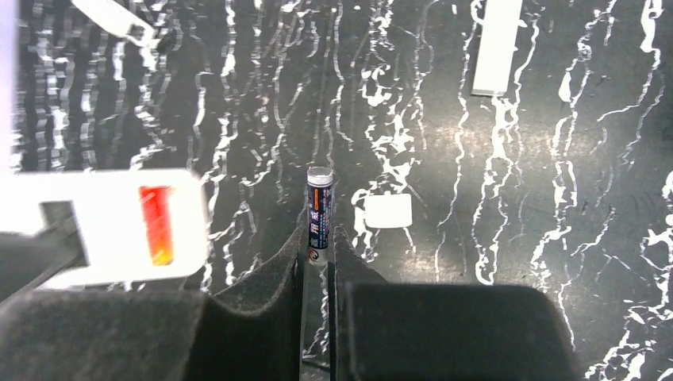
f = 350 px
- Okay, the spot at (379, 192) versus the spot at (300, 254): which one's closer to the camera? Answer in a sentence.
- The spot at (300, 254) is nearer.
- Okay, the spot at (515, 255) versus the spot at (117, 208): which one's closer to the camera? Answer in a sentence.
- The spot at (117, 208) is nearer.
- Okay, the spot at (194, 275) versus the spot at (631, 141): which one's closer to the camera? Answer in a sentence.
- The spot at (631, 141) is nearer.
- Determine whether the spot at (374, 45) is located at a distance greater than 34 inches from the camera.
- Nope.
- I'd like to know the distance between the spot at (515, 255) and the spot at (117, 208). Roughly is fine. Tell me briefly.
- Approximately 13 inches.
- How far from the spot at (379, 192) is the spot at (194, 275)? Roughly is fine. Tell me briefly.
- Estimated: 11 inches.
